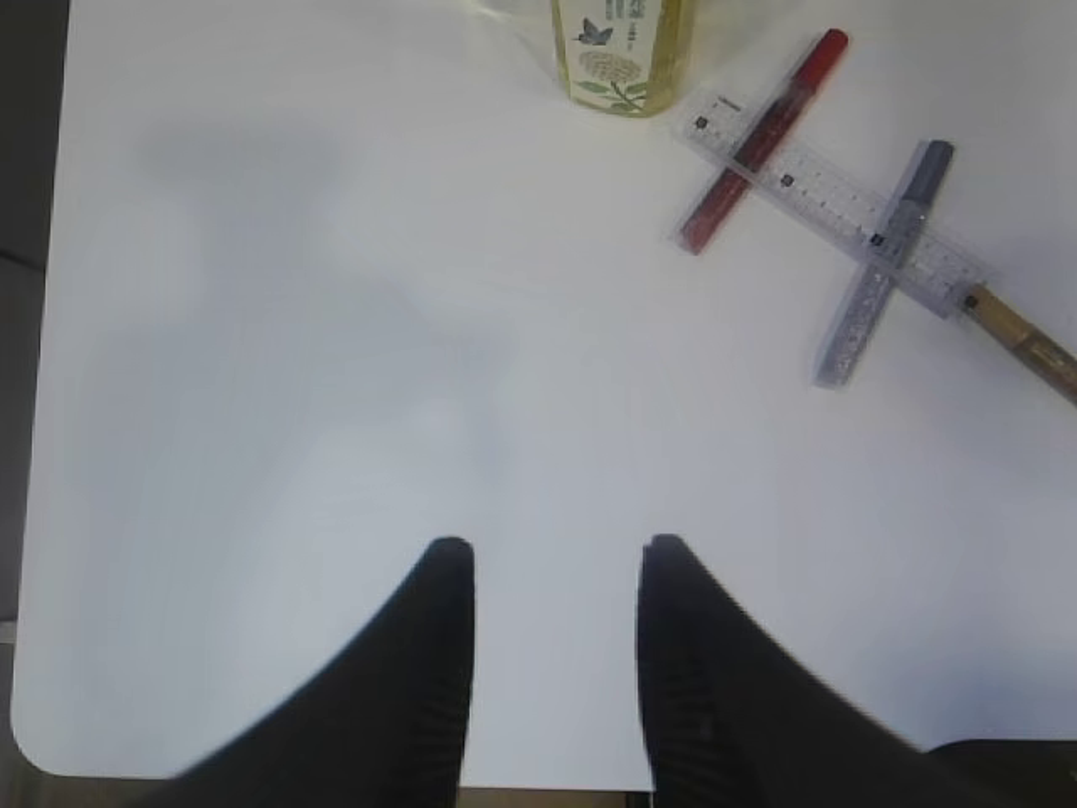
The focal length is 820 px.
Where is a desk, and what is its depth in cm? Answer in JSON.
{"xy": [305, 423], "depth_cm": 41.2}
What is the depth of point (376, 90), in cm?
43.3
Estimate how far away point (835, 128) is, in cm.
41.1
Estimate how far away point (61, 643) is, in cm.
40.6
